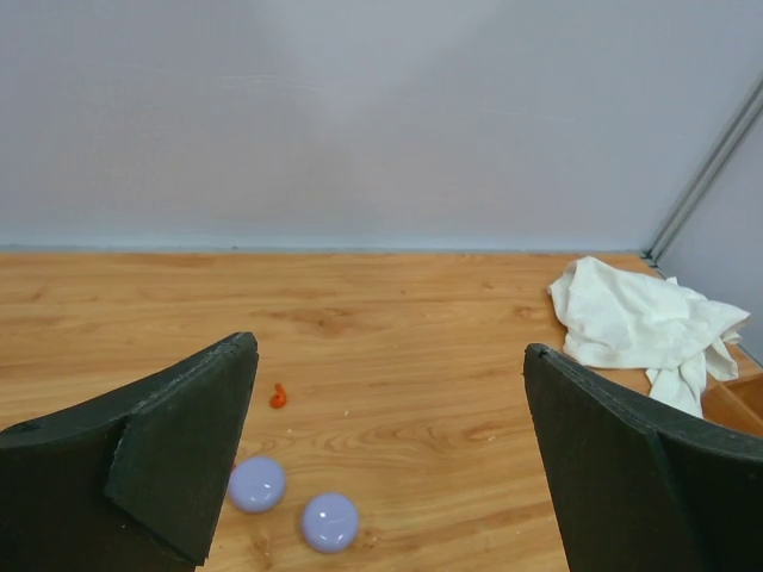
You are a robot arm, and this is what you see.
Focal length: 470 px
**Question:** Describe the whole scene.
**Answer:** A wood-grain surface is seen from between two dark gripper fingers, with a plain pale grey wall behind it. Two round lavender objects and a small red-orange item lie on the surface toward the left and centre. A crumpled white cloth or tissue is on the right, near a brown edge that is partly out of view.

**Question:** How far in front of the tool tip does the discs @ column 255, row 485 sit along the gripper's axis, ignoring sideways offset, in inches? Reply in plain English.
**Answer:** 1.8 inches.

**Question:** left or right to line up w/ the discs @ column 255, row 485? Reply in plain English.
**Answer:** Should be left.

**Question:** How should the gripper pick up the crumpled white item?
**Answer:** Pinch a raised fold gently between the fingers and lift it slowly.

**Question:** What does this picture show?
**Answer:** It shows a gripper's view of a wooden surface holding two round pale purple objects, a small red-orange item and a crumpled white cloth or tissue.

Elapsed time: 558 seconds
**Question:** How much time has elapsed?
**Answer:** The elapsed time is 558 seconds.

